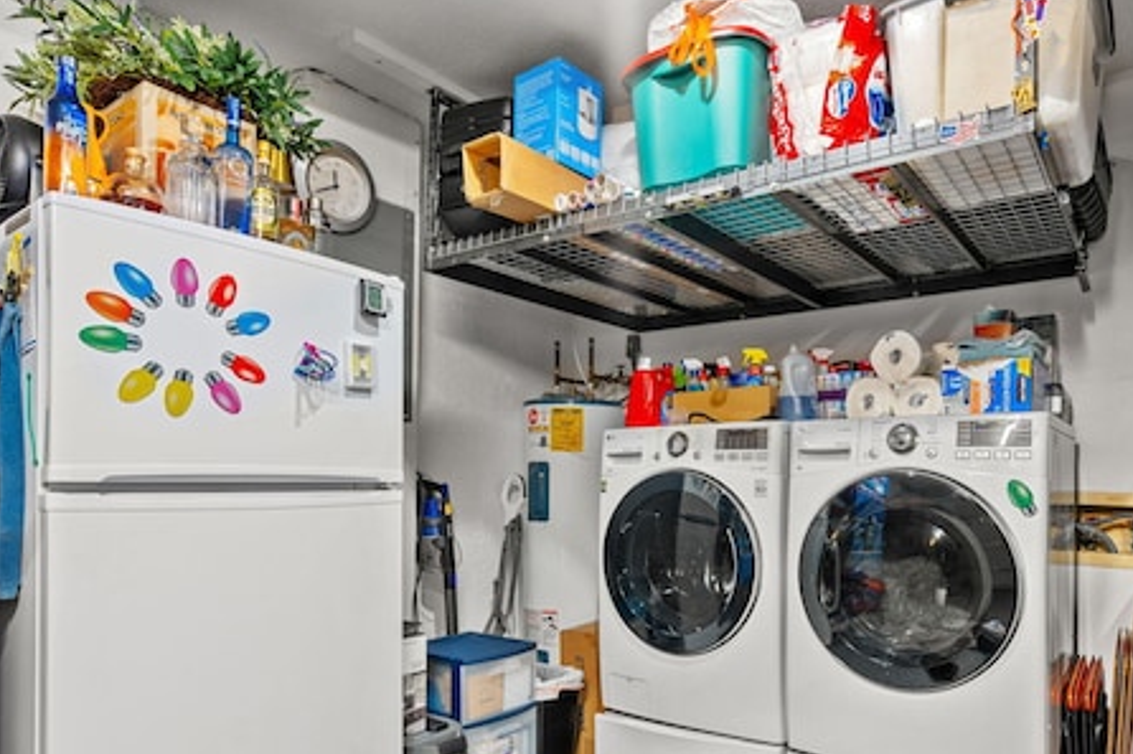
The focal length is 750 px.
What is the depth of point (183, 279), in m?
1.59
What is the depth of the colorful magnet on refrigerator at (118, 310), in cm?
148.4
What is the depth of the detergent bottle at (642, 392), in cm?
285.5
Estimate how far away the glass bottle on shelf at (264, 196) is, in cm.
183.8
